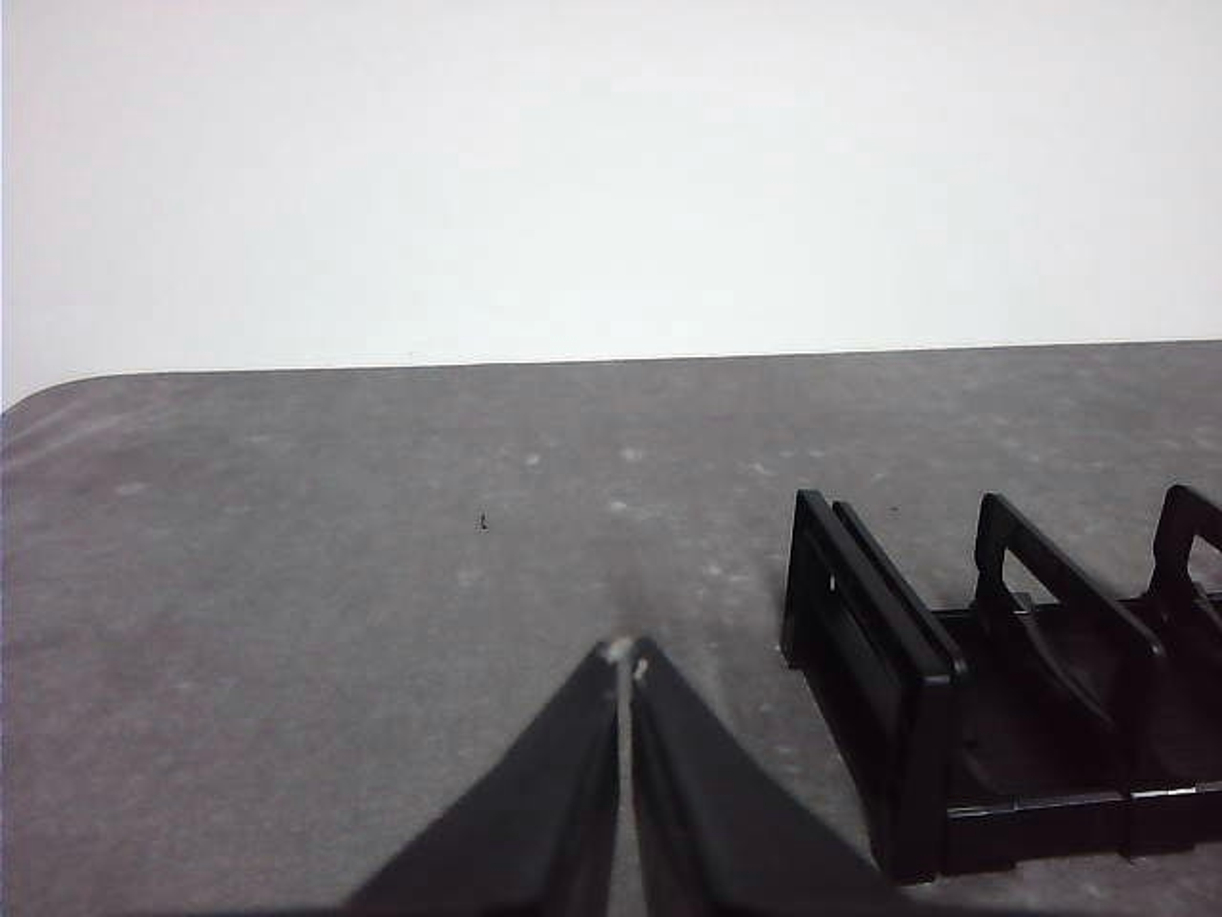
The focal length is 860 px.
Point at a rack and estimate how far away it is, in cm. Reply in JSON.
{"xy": [898, 709], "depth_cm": 25.6}
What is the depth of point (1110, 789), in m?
0.279
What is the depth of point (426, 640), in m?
0.384
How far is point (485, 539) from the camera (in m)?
0.466
